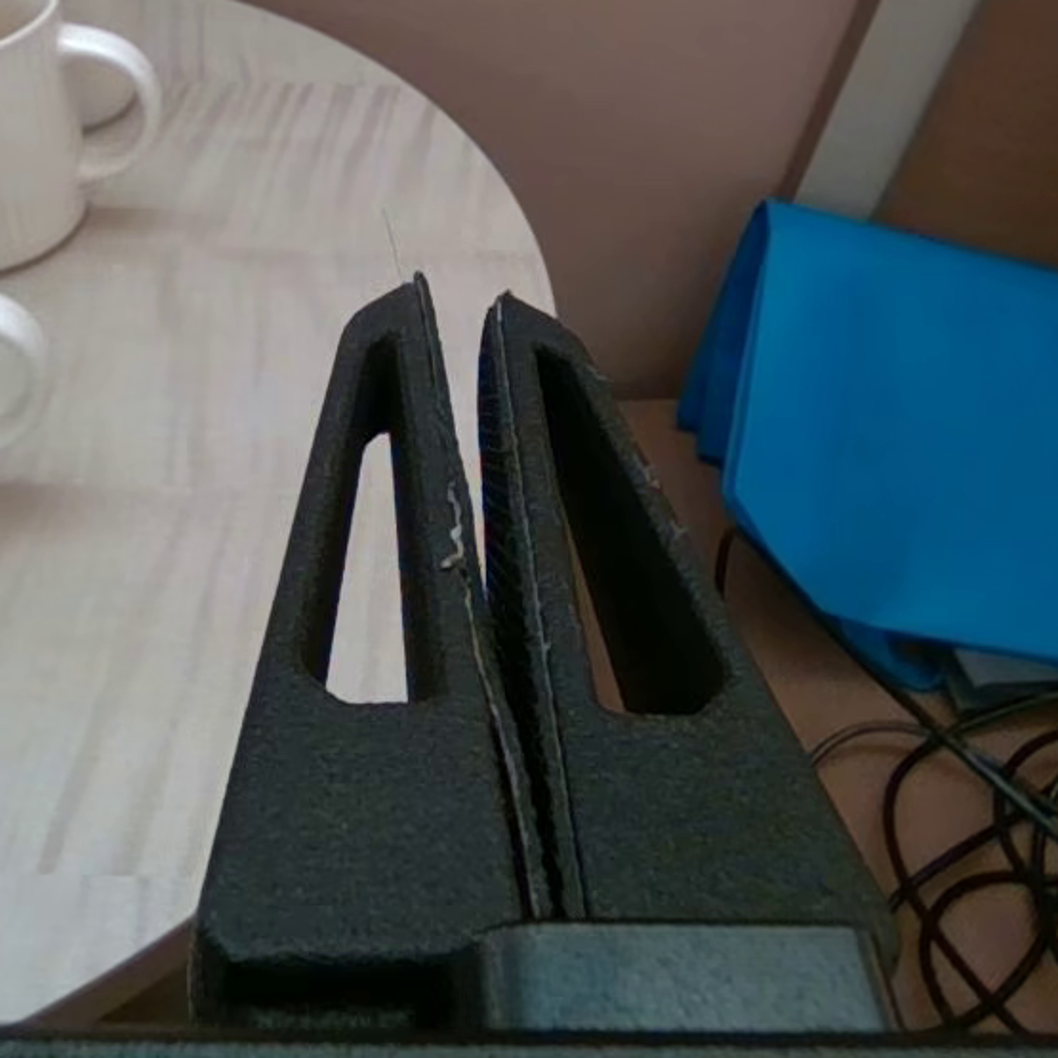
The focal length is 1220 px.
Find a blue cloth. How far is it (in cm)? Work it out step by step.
Location: (957, 406)
Opposite edges: (909, 680), (1015, 262)
Size in pixels = √((1015 - 909)² + (680 - 262)²) = 431 px
Physical size ≈ 25.8 cm
Depth = focal length × physical size / size in pixels = 1220 × 25.8 / 431 = 73.0 cm
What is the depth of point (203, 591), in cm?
37.0
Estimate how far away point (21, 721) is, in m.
0.340
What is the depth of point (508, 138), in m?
0.807
